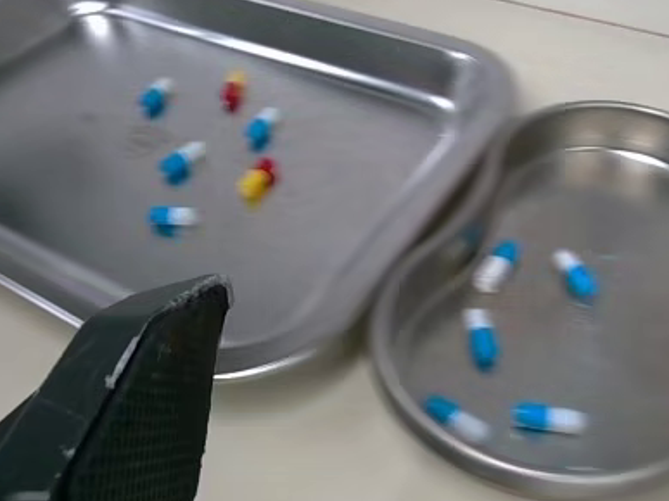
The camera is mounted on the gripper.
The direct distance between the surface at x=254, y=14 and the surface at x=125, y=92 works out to 80 millimeters.
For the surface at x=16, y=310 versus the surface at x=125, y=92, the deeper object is the surface at x=125, y=92.
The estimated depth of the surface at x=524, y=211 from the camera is 260 millimeters.
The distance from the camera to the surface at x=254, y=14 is 368 millimeters.
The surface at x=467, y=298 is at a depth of 235 millimeters.
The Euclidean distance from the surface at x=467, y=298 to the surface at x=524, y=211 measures 49 millimeters.
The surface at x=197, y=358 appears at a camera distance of 91 millimeters.
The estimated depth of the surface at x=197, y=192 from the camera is 297 millimeters.
